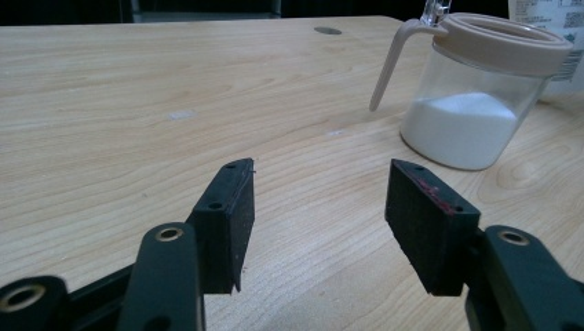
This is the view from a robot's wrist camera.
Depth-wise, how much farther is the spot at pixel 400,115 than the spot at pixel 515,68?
About 11.2 centimeters further away.
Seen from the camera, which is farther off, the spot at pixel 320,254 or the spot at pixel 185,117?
The spot at pixel 185,117 is the farther one.
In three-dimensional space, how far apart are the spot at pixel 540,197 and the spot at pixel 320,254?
Just about 17.4 centimeters.
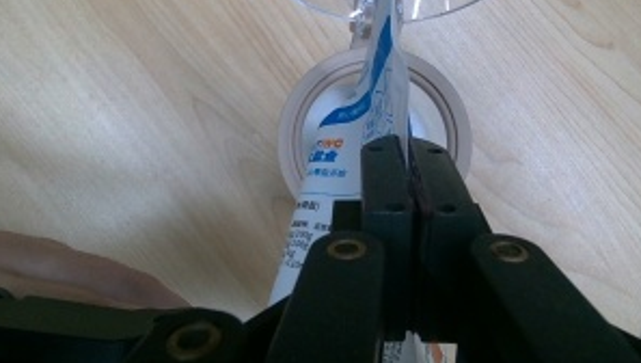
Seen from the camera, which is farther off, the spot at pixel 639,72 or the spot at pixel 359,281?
The spot at pixel 639,72 is the farther one.
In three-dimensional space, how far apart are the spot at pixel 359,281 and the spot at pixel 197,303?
Just about 23.7 centimeters.
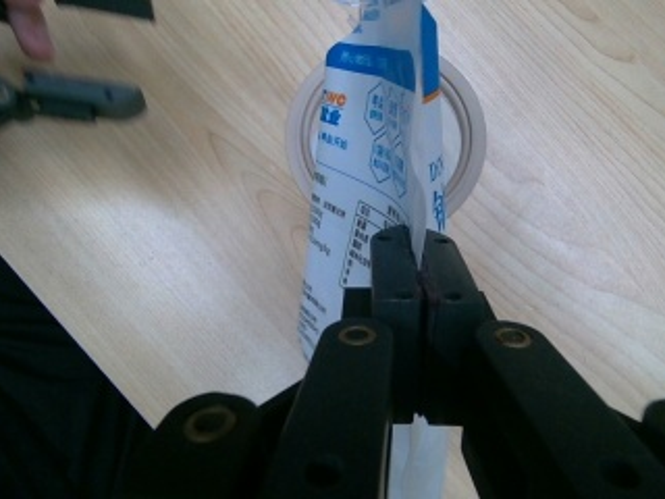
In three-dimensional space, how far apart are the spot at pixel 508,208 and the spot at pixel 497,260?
Just about 3.2 centimeters.
